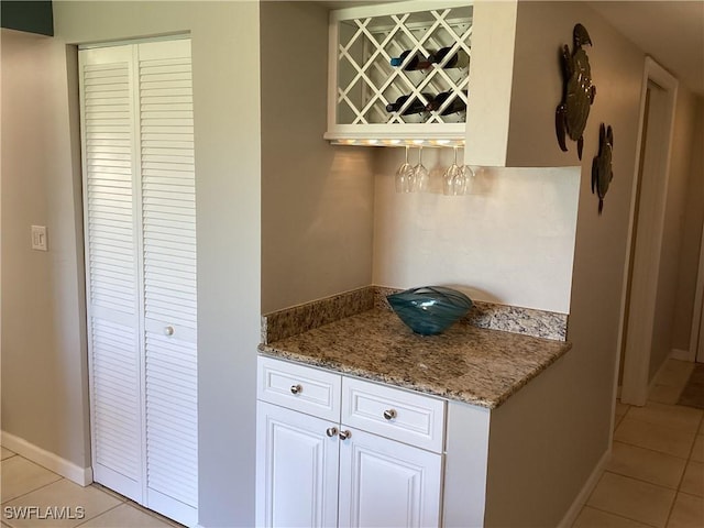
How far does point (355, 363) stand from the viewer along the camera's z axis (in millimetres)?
1977

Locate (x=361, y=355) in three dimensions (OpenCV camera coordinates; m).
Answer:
(0.03, 0.30, 2.06)

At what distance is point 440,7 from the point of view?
206cm

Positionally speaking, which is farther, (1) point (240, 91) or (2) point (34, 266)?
(2) point (34, 266)

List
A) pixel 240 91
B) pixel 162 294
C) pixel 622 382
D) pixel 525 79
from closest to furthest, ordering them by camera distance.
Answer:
1. pixel 525 79
2. pixel 240 91
3. pixel 162 294
4. pixel 622 382

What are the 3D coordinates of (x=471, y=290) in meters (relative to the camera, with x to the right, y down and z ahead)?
(0.48, 0.11, 2.50)

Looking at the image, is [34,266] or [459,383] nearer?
[459,383]

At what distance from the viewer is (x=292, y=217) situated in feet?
7.30

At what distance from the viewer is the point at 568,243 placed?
2275mm

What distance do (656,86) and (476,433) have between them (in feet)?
8.31

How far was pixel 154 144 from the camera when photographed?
93.7 inches

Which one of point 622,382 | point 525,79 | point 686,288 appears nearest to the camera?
point 525,79

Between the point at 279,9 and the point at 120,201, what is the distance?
102 centimetres

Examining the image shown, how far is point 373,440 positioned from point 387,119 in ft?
3.62

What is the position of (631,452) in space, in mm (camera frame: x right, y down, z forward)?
(1469, 990, 3289)

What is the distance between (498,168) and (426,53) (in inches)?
21.5

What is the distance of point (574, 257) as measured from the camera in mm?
2281

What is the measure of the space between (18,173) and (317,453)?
1882 mm

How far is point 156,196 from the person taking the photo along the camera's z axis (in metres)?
2.40

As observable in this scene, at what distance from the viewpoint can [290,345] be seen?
2154 millimetres

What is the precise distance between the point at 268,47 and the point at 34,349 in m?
1.87

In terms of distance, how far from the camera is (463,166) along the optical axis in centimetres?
233

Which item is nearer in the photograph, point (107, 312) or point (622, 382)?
point (107, 312)
